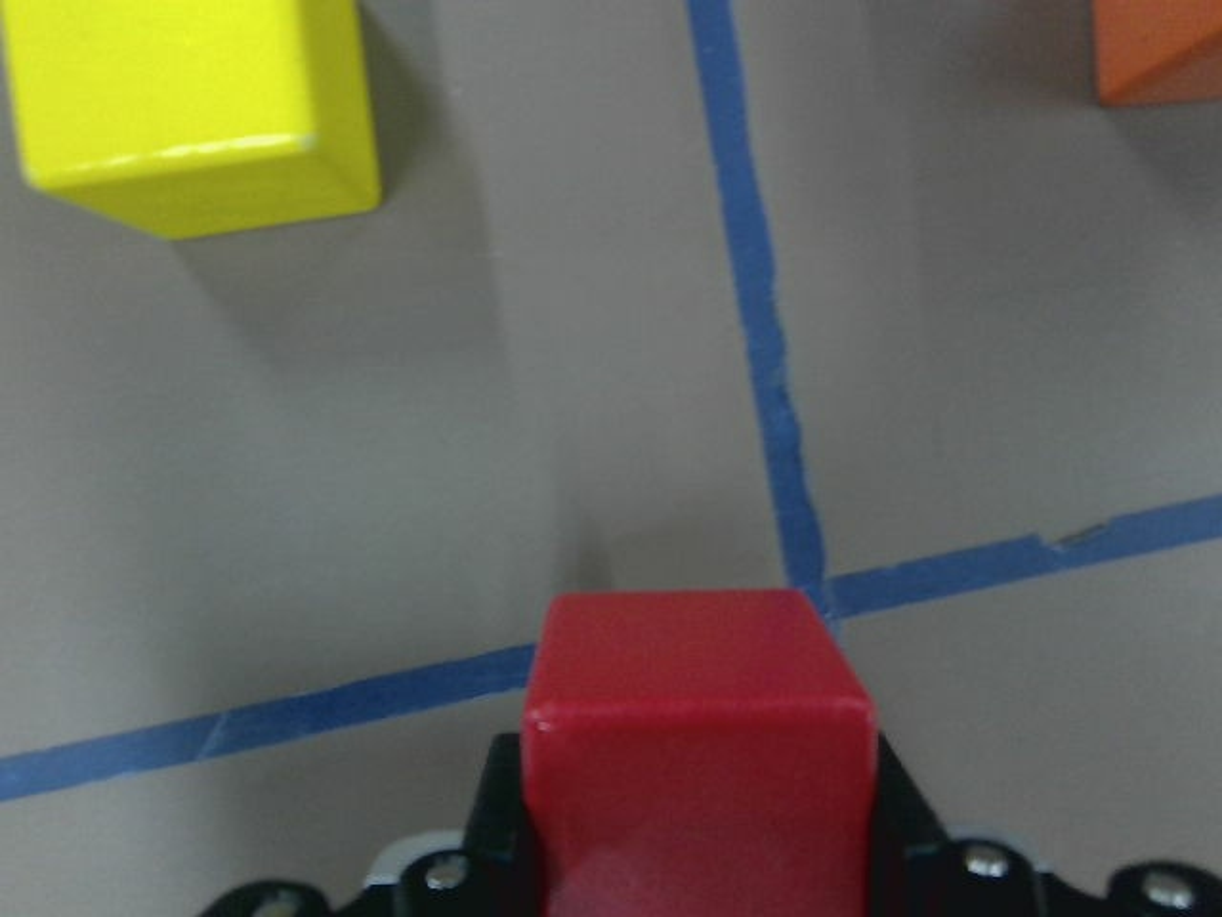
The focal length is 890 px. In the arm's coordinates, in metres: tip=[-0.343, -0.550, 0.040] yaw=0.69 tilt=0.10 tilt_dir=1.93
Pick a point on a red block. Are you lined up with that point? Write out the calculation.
Red block: pixel (701, 740)
Spot straight below the gripper: (684, 779)
Offset right in the picture ≈ -0.001 m
Offset up in the picture ≈ 0.018 m
Picture right, in the arm's axes = (cos(yaw), sin(yaw)) = (cos(0.69), sin(0.69)) = (0.771, 0.637)
Picture up, in the arm's axes = (-sin(yaw), cos(yaw)) = (-0.637, 0.771)
Move = offset right * picture right + offset up * picture up = -0.001 * (0.771, 0.637) + 0.018 * (-0.637, 0.771) = (-0.012, 0.013) m
Target = tip + move = (-0.343, -0.550) + (-0.012, 0.013) = (-0.355, -0.537) m
Distance to move = sqrt((-0.012)^2 + 0.013^2) = 0.018 m
Lined up (within 0.02 m)? 0.018 < 0.02, so yes
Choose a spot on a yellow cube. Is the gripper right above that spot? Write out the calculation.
Yellow cube: pixel (184, 119)
Spot straight below the gripper: (684, 779)
Offset right in the picture ≈ -0.081 m
Offset up in the picture ≈ 0.116 m
Picture right, in the arm's axes = (cos(yaw), sin(yaw)) = (cos(0.69), sin(0.69)) = (0.771, 0.637)
Picture up, in the arm's axes = (-sin(yaw), cos(yaw)) = (-0.637, 0.771)
Move = offset right * picture right + offset up * picture up = -0.081 * (0.771, 0.637) + 0.116 * (-0.637, 0.771) = (-0.136, 0.038) m
Target = tip + move = (-0.343, -0.550) + (-0.136, 0.038) = (-0.479, -0.512) m
Distance to move = sqrt((-0.136)^2 + 0.038^2) = 0.141 m
Lined up (within 0.02 m)? 0.141 >= 0.02, so no
